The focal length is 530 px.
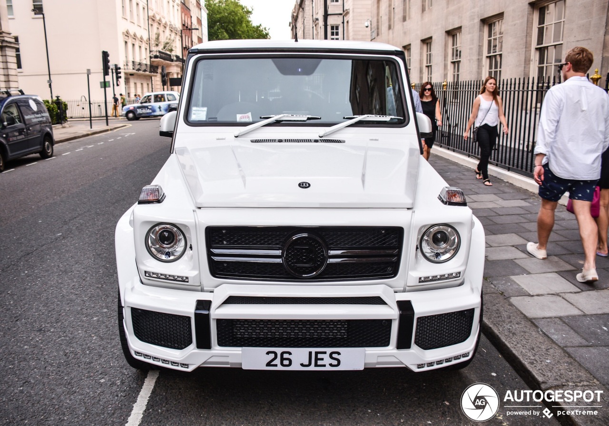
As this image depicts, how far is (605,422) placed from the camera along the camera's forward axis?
2.67m

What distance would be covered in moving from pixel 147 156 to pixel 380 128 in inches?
478

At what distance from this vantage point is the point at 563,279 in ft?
15.1

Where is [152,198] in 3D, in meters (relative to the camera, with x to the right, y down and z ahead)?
(-0.80, -0.08, 2.76)

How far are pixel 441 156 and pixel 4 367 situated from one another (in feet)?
37.9

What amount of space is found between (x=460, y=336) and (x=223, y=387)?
1390 millimetres

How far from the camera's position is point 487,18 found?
15.3m

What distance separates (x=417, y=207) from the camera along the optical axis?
2.66 metres

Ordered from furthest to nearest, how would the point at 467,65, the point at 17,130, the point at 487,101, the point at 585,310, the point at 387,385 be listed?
the point at 467,65 > the point at 17,130 > the point at 487,101 > the point at 585,310 > the point at 387,385

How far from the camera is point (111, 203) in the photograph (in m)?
8.38

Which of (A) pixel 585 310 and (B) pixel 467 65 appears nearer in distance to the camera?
(A) pixel 585 310

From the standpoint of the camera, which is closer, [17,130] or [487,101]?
[487,101]

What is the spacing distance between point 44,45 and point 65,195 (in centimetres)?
4185

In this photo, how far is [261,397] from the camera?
9.81 ft

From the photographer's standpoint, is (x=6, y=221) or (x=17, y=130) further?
(x=17, y=130)

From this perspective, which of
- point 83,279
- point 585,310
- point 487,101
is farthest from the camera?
point 487,101

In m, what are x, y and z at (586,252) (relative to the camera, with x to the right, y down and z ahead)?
(2.41, 0.34, 4.51)

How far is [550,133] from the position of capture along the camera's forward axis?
15.3 ft

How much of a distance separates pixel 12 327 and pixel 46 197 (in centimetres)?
581

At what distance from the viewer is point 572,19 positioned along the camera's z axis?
35.5 feet

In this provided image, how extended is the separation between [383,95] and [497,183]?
6.18 m

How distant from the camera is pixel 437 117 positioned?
10.6 metres

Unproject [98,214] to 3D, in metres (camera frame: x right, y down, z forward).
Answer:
(-2.99, 0.02, 7.66)
